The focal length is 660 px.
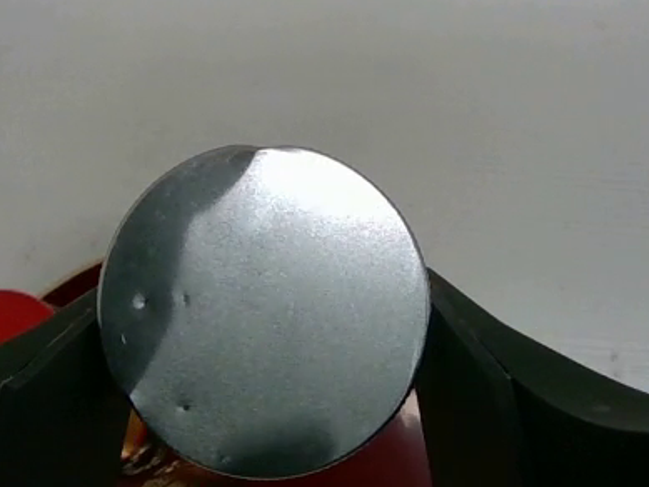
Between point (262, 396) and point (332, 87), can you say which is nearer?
point (262, 396)

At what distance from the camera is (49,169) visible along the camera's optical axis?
0.422m

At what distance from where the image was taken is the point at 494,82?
401 mm

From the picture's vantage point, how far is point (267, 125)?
0.411 meters

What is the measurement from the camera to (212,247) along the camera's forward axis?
110mm

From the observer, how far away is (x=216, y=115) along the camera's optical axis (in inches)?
16.48

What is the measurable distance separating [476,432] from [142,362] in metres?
0.054

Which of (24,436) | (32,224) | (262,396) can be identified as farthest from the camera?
(32,224)

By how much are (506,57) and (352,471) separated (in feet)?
0.852

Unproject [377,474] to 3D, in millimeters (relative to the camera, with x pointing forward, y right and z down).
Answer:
(333, 26, 114)

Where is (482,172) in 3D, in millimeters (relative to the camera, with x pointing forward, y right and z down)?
(382, 92, -41)

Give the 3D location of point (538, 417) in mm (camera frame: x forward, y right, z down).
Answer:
(70, 22, 18)

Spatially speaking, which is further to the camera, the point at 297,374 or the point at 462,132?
the point at 462,132

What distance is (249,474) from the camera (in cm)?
10.6

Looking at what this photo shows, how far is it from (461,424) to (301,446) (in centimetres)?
2.5

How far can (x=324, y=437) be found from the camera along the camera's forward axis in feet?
0.347

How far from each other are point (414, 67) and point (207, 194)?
0.327 metres

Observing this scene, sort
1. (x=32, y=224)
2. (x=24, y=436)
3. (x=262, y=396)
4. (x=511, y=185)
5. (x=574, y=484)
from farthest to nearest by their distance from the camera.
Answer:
(x=32, y=224) > (x=511, y=185) > (x=262, y=396) > (x=24, y=436) > (x=574, y=484)

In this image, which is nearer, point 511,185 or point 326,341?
point 326,341

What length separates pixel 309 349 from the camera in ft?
0.352

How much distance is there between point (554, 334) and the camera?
1.139 feet

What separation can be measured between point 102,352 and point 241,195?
0.037 meters
